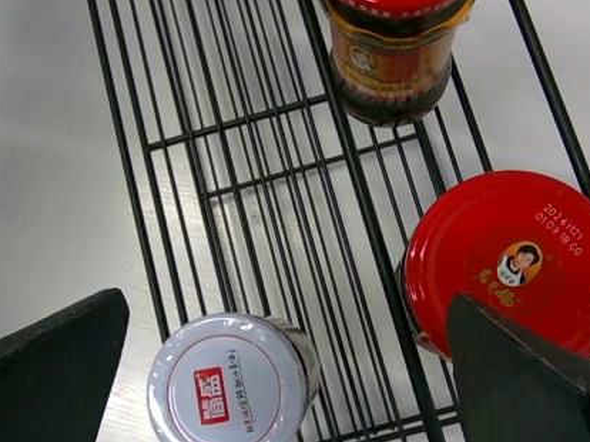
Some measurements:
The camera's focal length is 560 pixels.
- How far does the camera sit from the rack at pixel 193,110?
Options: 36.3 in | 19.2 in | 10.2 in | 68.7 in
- 19.2 in
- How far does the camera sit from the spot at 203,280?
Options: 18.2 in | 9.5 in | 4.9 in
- 18.2 in
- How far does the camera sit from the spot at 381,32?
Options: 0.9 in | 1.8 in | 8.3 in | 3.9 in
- 8.3 in
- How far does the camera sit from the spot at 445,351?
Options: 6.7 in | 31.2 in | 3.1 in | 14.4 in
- 6.7 in
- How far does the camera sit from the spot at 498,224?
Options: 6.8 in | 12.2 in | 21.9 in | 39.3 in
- 6.8 in
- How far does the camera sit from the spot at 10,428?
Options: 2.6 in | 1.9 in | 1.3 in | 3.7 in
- 3.7 in
